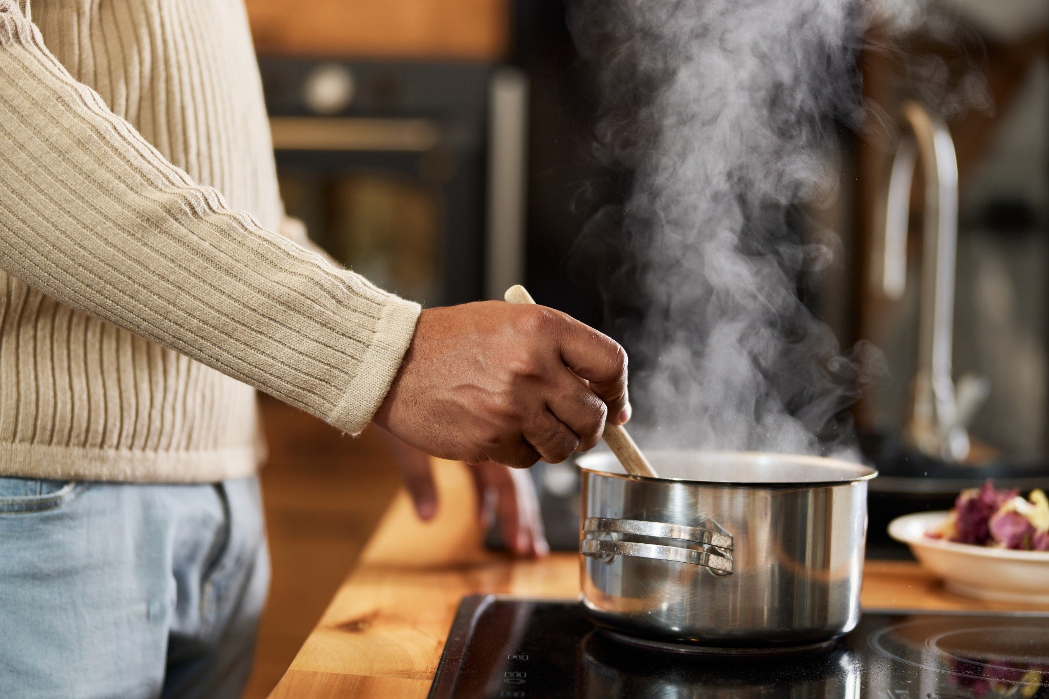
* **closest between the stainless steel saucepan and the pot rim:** stainless steel saucepan
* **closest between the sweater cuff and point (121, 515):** sweater cuff
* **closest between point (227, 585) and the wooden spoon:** wooden spoon
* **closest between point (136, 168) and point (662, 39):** point (136, 168)
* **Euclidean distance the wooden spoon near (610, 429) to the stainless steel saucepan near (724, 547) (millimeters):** 111
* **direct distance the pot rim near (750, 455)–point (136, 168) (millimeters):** 480
